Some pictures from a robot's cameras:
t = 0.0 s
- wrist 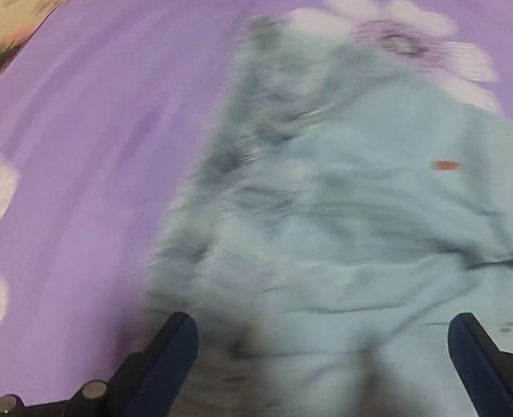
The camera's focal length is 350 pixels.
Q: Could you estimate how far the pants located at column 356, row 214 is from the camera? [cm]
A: 18.0
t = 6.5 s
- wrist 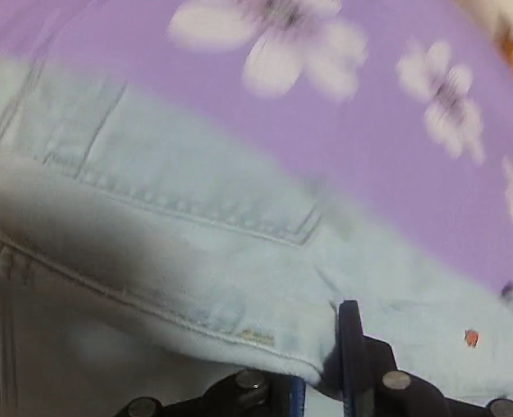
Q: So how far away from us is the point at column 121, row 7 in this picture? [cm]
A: 24.1
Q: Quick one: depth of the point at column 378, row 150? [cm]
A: 34.2
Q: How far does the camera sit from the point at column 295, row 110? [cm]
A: 30.0
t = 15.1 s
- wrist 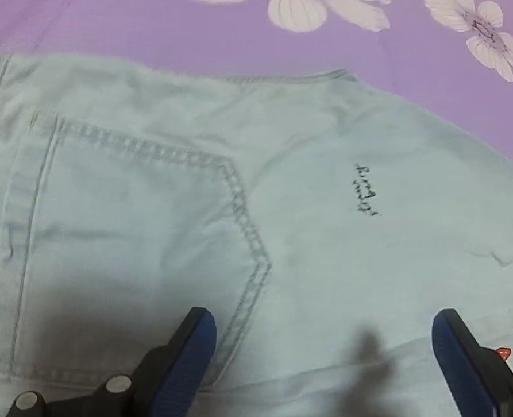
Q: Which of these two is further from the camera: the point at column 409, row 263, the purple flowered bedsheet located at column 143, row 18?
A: purple flowered bedsheet located at column 143, row 18
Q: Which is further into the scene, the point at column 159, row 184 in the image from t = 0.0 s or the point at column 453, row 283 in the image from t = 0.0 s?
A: point at column 159, row 184 in the image from t = 0.0 s
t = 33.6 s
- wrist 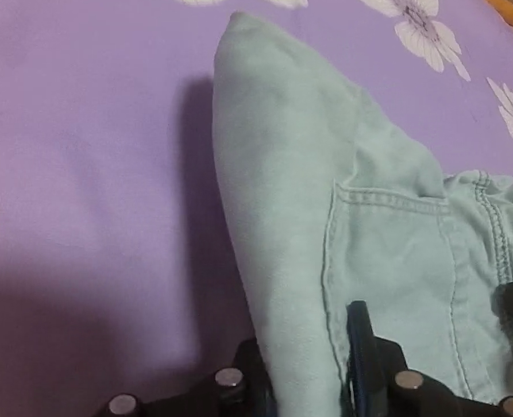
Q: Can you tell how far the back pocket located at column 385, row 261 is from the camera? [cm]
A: 13.6
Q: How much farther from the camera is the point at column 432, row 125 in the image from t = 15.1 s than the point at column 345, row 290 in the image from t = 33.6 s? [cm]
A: 7.9
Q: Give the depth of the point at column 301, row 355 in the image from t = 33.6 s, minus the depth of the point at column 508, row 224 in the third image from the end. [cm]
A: -38.0
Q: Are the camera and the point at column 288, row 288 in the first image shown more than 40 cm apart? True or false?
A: false
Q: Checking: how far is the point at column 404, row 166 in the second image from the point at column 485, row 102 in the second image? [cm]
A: 40.4
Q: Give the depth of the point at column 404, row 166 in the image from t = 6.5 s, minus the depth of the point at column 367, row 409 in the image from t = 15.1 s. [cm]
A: 23.2
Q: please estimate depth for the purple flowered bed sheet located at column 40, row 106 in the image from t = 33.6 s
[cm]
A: 13.3
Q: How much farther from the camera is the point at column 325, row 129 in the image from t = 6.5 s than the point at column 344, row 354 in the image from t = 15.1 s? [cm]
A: 17.3
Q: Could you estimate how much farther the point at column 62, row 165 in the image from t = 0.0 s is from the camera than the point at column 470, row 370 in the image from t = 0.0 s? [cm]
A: 12.1
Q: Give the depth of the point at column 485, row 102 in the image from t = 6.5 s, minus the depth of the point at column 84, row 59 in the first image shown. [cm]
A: 33.6
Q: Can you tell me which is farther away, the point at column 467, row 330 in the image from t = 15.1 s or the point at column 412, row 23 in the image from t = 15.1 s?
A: point at column 412, row 23 in the image from t = 15.1 s
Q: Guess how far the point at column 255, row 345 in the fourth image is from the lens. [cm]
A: 9.5
